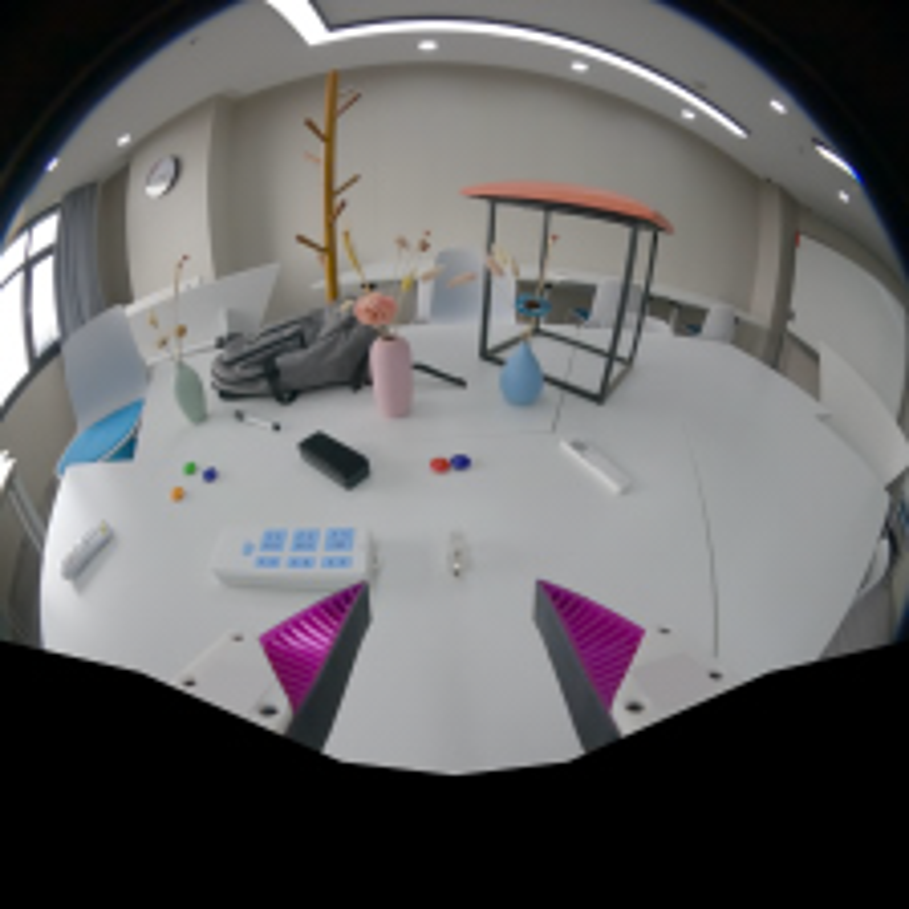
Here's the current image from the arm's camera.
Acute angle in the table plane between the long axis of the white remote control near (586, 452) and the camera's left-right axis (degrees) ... 65 degrees
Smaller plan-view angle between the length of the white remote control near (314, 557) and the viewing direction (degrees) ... 83 degrees
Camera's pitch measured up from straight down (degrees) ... 52 degrees
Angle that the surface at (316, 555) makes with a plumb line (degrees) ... 88 degrees
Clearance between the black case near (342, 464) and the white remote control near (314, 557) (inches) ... 3.9 in
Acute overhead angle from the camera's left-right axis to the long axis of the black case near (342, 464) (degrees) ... 33 degrees
